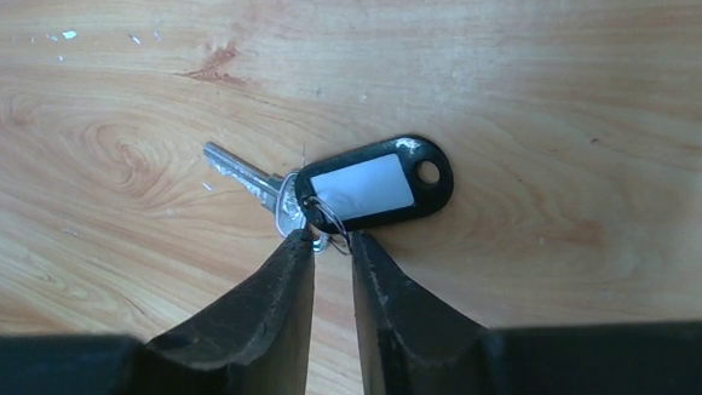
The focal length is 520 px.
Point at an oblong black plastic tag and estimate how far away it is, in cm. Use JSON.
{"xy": [384, 182], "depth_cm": 13.4}
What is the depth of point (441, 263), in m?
0.14
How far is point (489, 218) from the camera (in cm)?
12.6
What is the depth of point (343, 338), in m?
0.17
